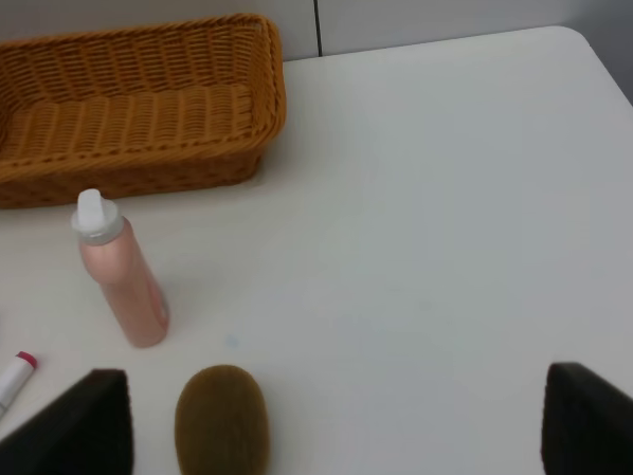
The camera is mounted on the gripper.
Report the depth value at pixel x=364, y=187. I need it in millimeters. 528mm
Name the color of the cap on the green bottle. The bottle is pink rather than green, and its cap is white.
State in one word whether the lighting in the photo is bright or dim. Bright
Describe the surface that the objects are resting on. The objects are resting on a plain, smooth white tabletop.
